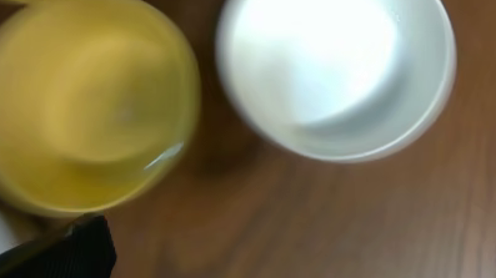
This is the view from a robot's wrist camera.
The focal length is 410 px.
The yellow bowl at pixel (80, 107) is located 0.22 m from the end effector's fingertips.
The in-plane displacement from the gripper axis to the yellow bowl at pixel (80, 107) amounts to 0.14 m left and 0.04 m down.
